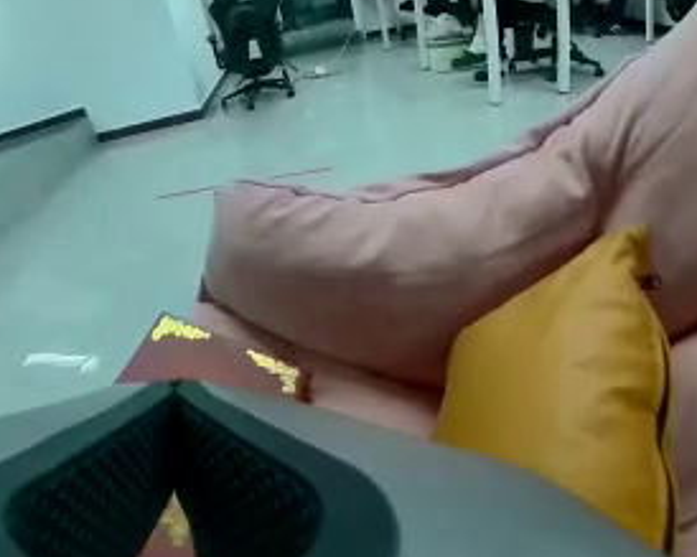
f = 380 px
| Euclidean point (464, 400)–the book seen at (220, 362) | 22.4 cm |
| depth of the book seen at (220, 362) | 36.7 cm |
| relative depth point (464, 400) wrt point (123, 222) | -132.5 cm |
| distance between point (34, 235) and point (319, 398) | 195.3 cm |
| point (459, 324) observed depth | 34.4 cm |
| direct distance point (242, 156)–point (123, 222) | 79.5 cm |
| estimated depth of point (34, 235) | 152.7 cm |
